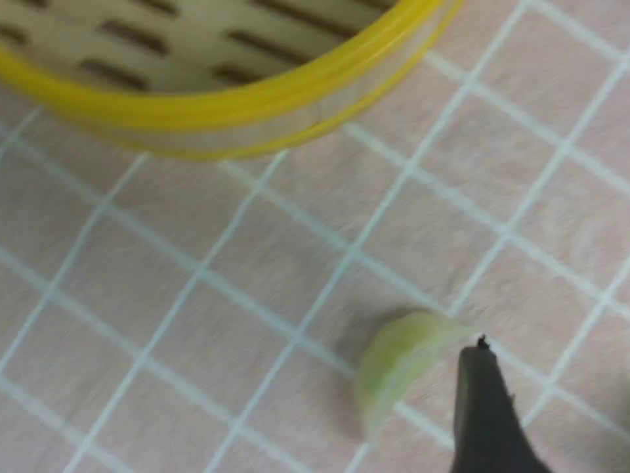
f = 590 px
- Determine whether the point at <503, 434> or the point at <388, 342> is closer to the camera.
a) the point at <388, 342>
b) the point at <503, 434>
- b
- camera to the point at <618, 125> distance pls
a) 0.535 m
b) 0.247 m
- b
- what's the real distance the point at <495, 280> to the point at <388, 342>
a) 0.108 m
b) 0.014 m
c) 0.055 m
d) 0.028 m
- c
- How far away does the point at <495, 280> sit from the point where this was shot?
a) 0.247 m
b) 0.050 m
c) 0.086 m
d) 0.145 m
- a
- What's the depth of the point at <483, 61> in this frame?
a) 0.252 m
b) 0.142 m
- a
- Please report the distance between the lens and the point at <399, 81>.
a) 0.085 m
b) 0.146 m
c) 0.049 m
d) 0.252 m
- d
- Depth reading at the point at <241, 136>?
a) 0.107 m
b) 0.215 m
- b
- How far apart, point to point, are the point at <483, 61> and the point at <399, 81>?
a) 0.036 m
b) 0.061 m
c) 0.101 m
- a
